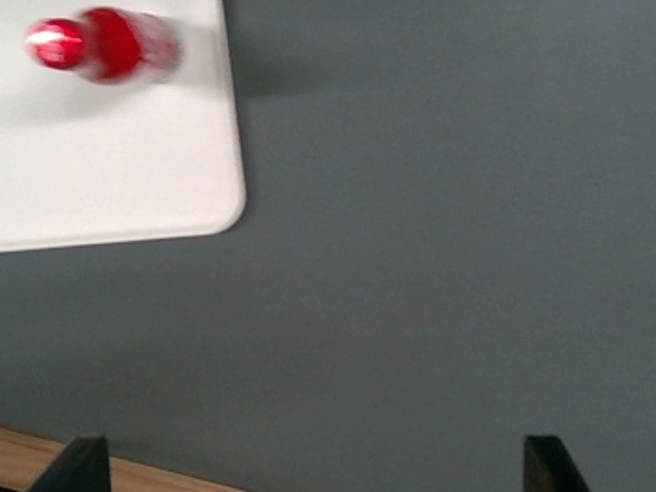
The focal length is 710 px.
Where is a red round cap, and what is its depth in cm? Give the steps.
Location: (55, 42)
Edge pixels: (26, 43), (86, 43)
Span in pixels = 86 - 26 = 60 px
Real span ≈ 3.2 cm
Distance = focal length * real span / span in pixels = 710 * 3.2 / 60 = 37.9 cm
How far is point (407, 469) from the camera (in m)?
0.639
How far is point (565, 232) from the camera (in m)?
0.596
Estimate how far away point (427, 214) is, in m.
0.591
